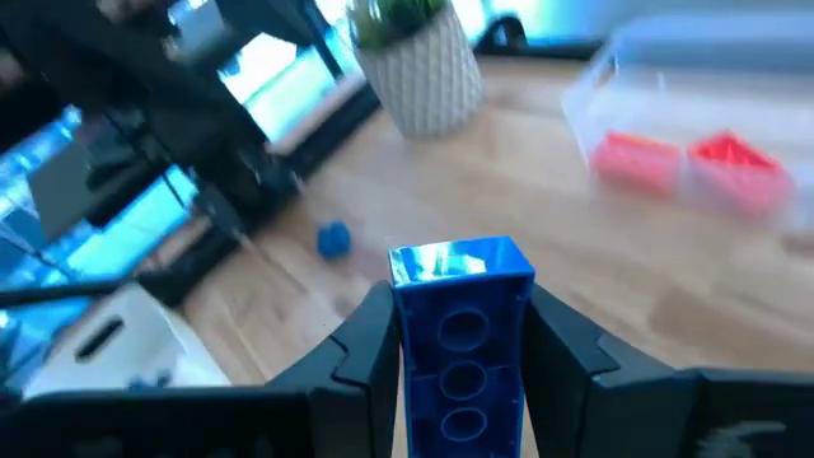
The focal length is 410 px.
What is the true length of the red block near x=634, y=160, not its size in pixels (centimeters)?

around 7.9 centimeters

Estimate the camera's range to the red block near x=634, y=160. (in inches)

Close to 14.4 inches.

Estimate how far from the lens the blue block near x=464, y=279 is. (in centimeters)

About 8.7 centimeters from the camera.

